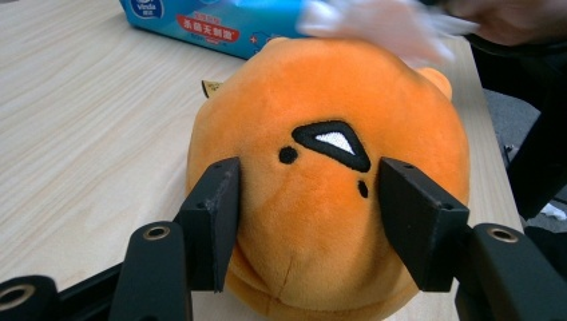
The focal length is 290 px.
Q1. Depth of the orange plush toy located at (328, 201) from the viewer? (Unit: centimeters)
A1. 8.6 cm

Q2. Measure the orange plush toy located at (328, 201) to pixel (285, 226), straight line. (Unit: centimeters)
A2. 1.5 cm

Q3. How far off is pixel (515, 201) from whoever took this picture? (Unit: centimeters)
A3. 42.9 cm

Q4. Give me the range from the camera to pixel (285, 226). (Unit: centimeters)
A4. 8.6 cm

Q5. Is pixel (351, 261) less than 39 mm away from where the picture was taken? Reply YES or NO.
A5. NO

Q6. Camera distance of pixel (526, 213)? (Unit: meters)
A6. 0.436 m

